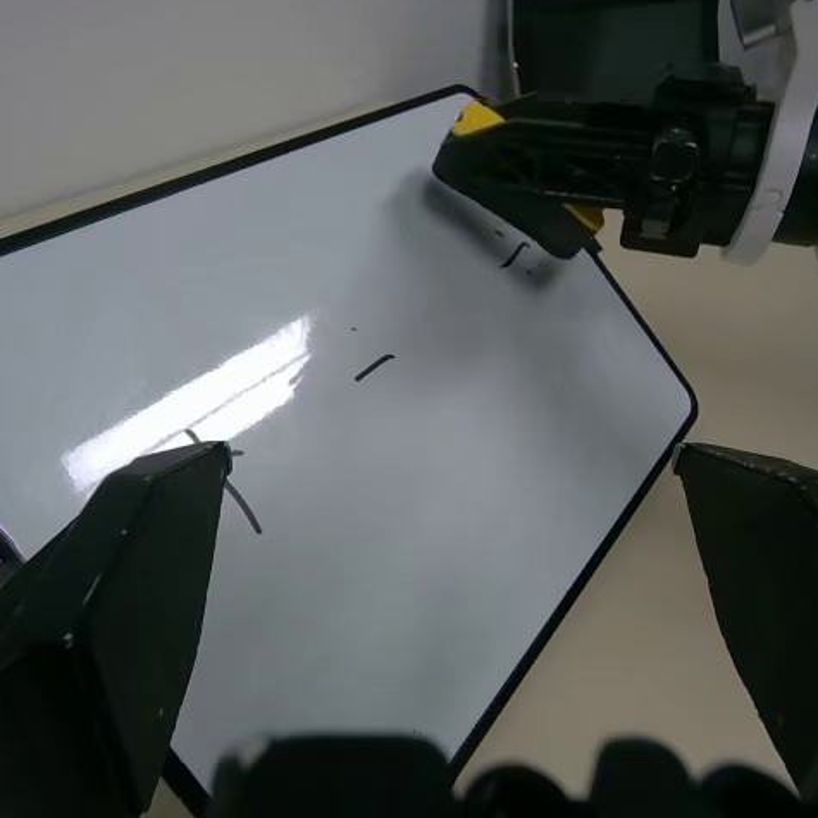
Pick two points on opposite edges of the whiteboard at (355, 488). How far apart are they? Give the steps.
Real size ≈ 19.5 cm
Endpoints: (129, 198), (510, 685)
Apparent size = √((510 - 129)² + (685 - 198)²) = 618 px
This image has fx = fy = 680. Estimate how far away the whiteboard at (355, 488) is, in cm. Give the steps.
Depth = focal length × real size / apparent size = 680 × 19.5 / 618 = 21.5 cm
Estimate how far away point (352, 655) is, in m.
0.20
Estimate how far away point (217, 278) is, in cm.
21.4
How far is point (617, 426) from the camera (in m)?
0.29
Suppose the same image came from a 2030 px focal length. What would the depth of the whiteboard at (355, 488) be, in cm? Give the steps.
Depth = focal length × real size / apparent size = 2030 × 19.5 / 618 = 64.1 cm
